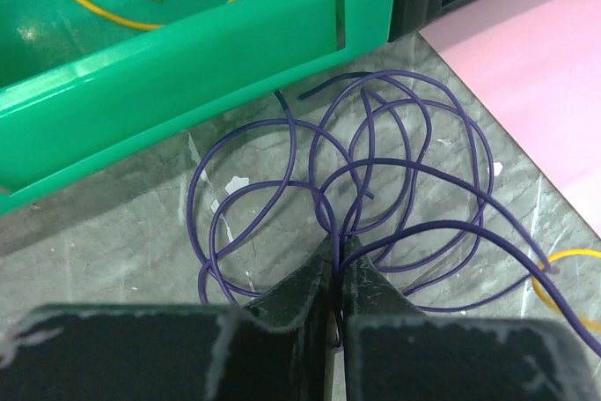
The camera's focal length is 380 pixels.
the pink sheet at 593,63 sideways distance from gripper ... right by 118 millimetres
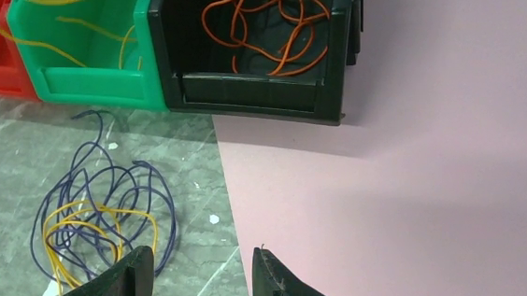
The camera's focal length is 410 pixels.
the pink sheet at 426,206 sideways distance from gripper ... right by 133 millimetres
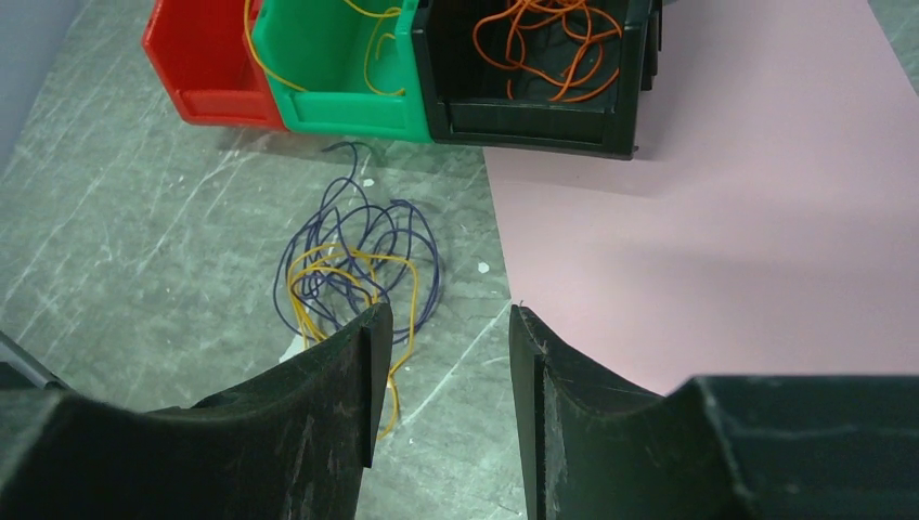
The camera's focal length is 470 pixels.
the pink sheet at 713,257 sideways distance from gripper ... right by 134 millimetres
